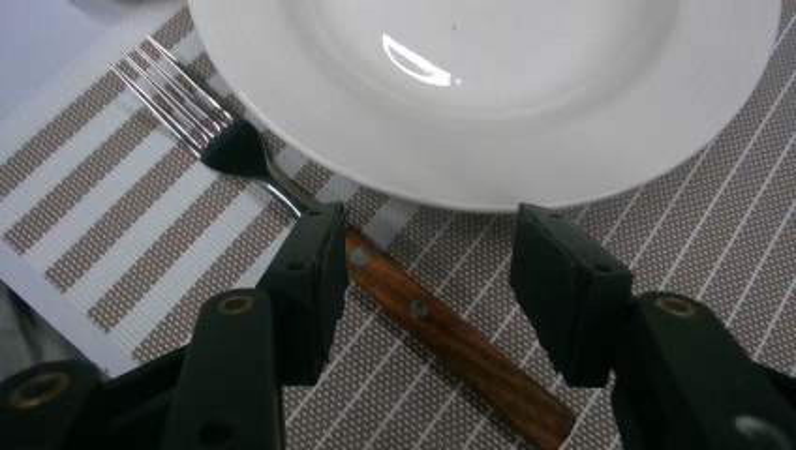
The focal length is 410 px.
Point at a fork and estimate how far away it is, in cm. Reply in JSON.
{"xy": [216, 134], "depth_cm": 16.1}
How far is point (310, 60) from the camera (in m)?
0.142
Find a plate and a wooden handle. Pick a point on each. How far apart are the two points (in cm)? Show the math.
Plate: at (479, 105), depth ≈ 16.2 cm
Wooden handle: at (520, 400), depth ≈ 13.3 cm
Offset in the image plane ≈ 10.5 cm
Depth offset = 16.2 − 13.3 = 2.9 cm
Straight-line distance = √(offset in the image plane² + depth offset²) = √(10.5² + 2.9²) = 10.9 cm
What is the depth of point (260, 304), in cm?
6.7
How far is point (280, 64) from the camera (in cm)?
13.6
